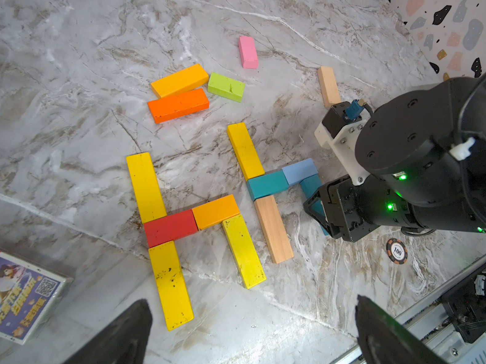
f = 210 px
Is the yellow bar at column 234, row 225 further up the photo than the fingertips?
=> yes
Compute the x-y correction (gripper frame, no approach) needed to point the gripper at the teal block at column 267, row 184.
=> right by 2.3 cm, down by 4.6 cm
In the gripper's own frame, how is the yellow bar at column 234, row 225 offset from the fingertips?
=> left by 2.4 cm, down by 7.9 cm, forward by 17.1 cm
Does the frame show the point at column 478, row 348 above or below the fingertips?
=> below
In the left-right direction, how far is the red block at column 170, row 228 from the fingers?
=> left by 10.3 cm
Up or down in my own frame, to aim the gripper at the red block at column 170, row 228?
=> down
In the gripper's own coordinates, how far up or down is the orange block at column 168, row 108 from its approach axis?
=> up by 5.2 cm
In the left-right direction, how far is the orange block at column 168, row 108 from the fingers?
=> left by 12.7 cm
